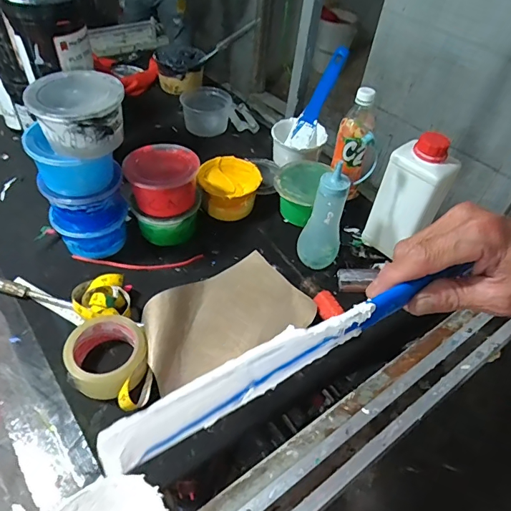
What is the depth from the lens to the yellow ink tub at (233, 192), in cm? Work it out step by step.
Opposite edges: (229, 155), (229, 222)
True span across the view ≈ 12.3 cm
Span in the image = 222 - 155 = 67 px
Focal length ≈ 420 px
Depth = focal length · true span / span in the image = 420 · 12.3 / 67 = 77.1 cm
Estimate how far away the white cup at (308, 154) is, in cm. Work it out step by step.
Opposite edges: (271, 136), (327, 136)
True span across the view ≈ 12.0 cm
Span in the image = 327 - 271 = 56 px
Depth = focal length · true span / span in the image = 420 · 12.0 / 56 = 90.0 cm
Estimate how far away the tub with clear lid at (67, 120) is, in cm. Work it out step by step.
Opposite edges: (22, 97), (124, 97)
True span across the view ≈ 13.2 cm
Span in the image = 124 - 22 = 102 px
Depth = focal length · true span / span in the image = 420 · 13.2 / 102 = 54.4 cm
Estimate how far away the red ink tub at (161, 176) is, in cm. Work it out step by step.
Opposite edges: (122, 167), (199, 167)
True span across the view ≈ 12.6 cm
Span in the image = 199 - 122 = 77 px
Depth = focal length · true span / span in the image = 420 · 12.6 / 77 = 68.7 cm
